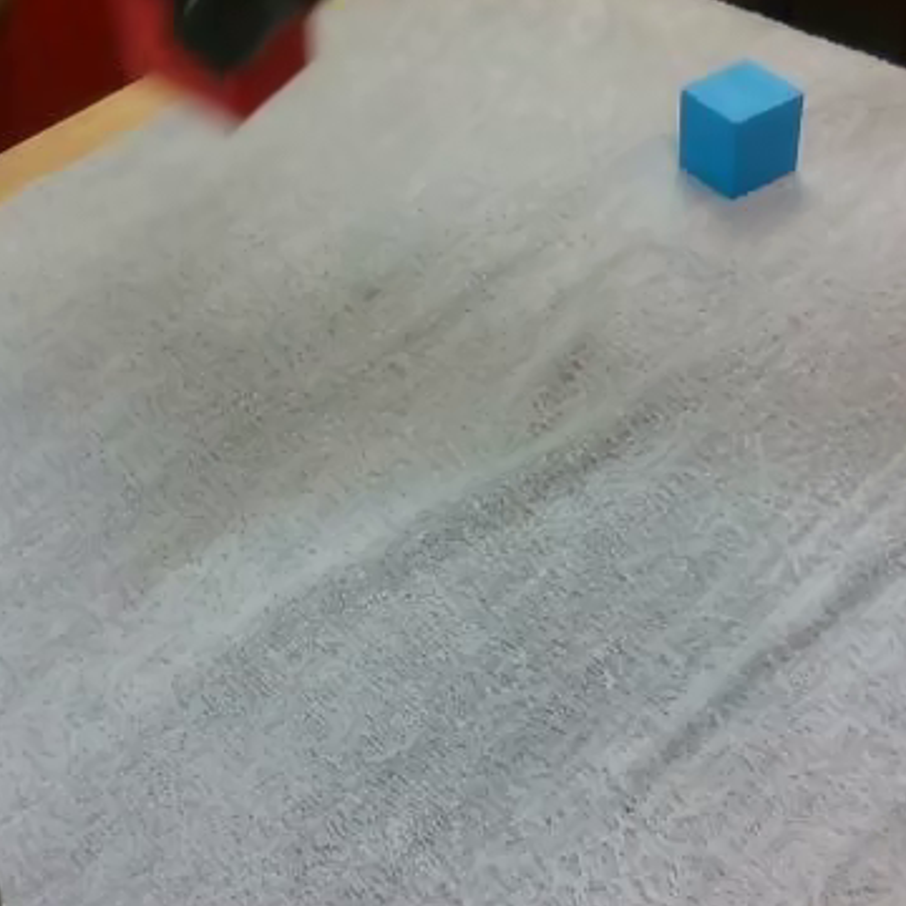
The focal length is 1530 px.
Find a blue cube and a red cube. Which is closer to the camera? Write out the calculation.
Blue cube: at (738, 127), depth ≈ 67.9 cm
Red cube: at (265, 74), depth ≈ 42.9 cm
Depths: 42.9 < 67.9
Closer to the camera: red cube
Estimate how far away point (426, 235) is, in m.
0.702
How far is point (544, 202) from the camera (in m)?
0.714
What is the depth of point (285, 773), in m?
0.504
